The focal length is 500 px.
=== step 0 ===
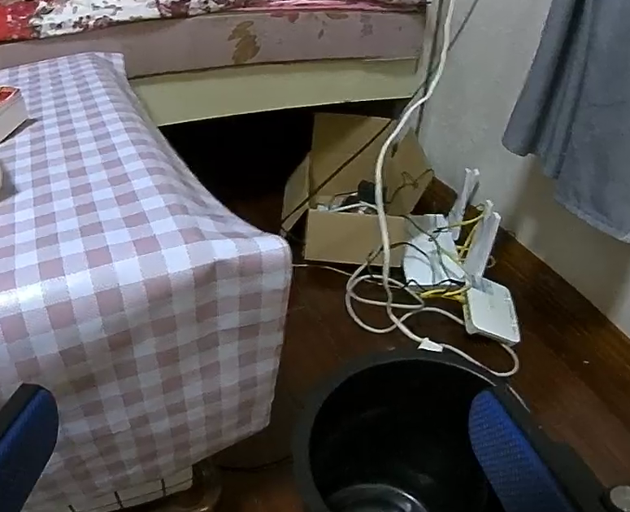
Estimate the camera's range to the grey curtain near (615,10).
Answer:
About 20.4 in
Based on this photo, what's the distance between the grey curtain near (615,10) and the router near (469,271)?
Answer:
About 21.9 in
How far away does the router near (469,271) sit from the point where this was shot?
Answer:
About 36.9 in
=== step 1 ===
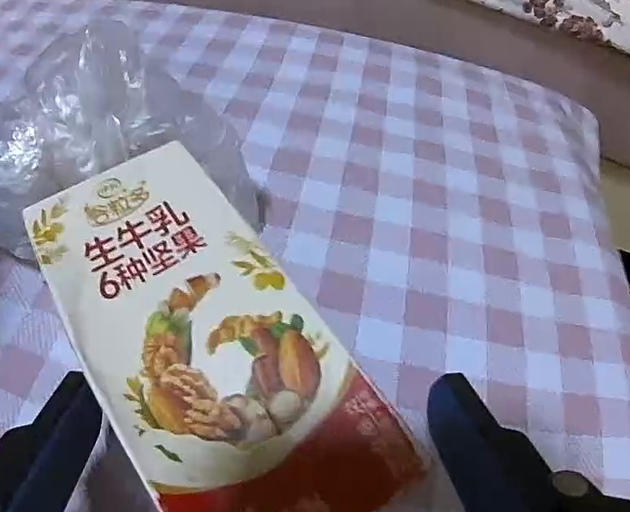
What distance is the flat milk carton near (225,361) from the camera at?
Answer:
About 3.9 in
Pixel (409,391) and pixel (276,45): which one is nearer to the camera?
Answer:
Pixel (409,391)
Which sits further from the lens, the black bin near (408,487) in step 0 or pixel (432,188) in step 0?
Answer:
Pixel (432,188) in step 0
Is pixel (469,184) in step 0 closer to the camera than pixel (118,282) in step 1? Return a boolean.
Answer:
False
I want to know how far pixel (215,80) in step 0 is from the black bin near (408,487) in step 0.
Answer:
About 28.2 in
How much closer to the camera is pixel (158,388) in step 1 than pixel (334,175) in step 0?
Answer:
40.9 in
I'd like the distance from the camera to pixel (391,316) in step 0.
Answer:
About 34.7 in
